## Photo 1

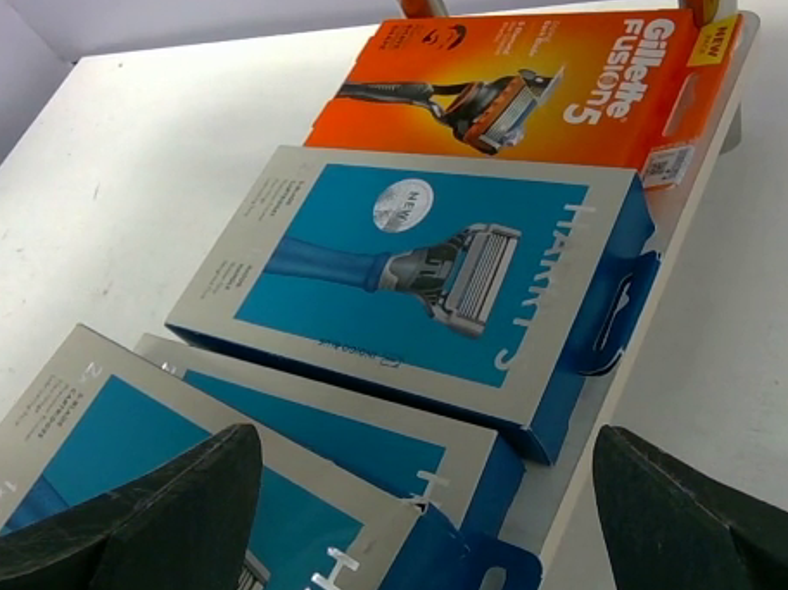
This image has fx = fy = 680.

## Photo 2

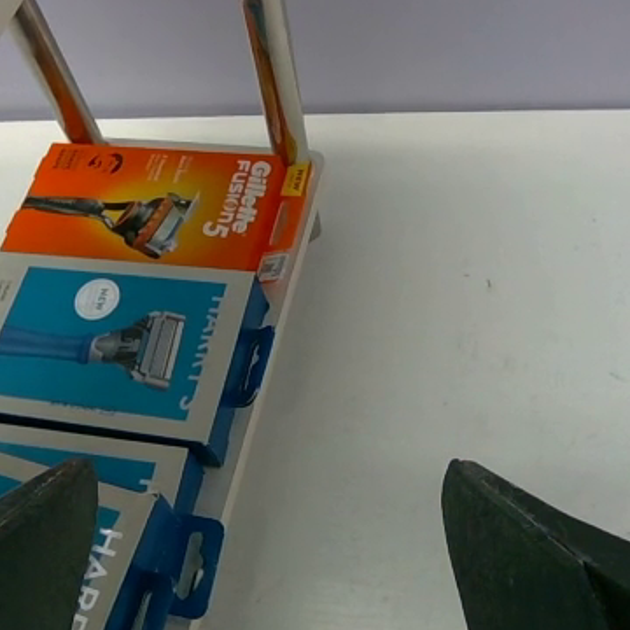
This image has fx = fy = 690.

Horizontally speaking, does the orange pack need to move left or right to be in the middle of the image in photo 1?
left
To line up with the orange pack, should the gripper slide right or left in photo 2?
left
